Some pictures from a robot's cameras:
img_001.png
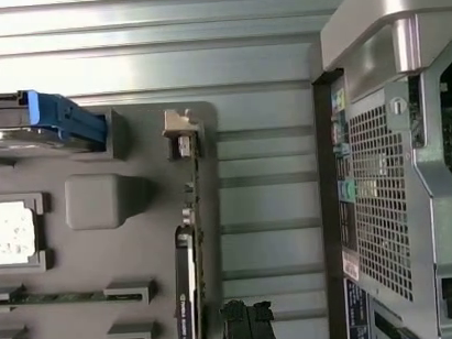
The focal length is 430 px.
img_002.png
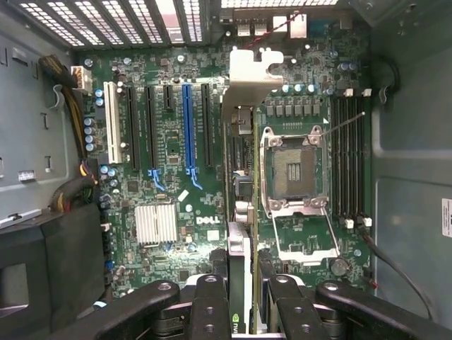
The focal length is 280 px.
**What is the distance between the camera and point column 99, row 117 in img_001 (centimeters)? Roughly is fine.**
32

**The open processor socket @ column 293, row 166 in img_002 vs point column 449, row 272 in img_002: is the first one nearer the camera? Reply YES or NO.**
NO

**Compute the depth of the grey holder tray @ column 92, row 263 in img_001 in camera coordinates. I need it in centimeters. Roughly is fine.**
36

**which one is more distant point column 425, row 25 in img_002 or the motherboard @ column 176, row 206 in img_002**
motherboard @ column 176, row 206 in img_002

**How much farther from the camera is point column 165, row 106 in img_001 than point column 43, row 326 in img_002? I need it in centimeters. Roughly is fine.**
17

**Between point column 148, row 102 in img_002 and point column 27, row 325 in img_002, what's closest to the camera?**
point column 27, row 325 in img_002

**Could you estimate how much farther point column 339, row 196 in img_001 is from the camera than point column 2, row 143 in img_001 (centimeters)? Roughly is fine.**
11

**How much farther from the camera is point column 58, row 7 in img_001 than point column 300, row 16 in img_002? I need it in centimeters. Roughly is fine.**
10

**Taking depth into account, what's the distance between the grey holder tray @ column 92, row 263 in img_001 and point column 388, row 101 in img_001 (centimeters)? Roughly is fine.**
27

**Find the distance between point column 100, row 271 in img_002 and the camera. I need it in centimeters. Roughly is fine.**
28

